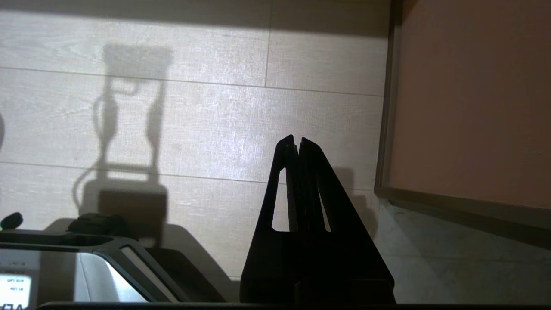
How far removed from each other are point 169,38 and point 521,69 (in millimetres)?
575

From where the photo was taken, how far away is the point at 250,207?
571 millimetres

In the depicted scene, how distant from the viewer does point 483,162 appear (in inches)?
11.77

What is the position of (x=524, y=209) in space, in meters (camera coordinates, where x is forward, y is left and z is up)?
(0.236, -0.208, -0.046)

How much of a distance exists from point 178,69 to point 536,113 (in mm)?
561

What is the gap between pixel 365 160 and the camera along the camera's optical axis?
1.881ft

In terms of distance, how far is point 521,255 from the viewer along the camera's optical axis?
1.887 feet

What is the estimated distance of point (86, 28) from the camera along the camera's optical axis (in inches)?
22.71

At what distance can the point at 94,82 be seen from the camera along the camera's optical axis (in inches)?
22.60

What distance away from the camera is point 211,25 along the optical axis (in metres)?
0.58

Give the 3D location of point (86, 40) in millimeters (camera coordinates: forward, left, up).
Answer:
(576, 398, 237)

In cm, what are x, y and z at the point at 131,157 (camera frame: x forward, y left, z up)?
(57.1, 29.9, -0.5)

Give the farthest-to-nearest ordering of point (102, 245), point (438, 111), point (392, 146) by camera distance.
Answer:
point (392, 146) → point (438, 111) → point (102, 245)

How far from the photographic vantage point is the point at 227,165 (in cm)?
57.3

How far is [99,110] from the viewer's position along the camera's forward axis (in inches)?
22.55

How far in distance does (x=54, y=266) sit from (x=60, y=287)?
2.6cm

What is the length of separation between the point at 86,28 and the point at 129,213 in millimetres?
393

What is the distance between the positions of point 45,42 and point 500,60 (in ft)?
2.55

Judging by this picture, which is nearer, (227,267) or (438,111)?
(438,111)

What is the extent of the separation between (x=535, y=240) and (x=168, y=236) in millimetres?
560

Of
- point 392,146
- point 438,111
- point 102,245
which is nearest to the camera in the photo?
point 102,245

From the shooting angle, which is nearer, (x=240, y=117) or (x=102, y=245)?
(x=102, y=245)
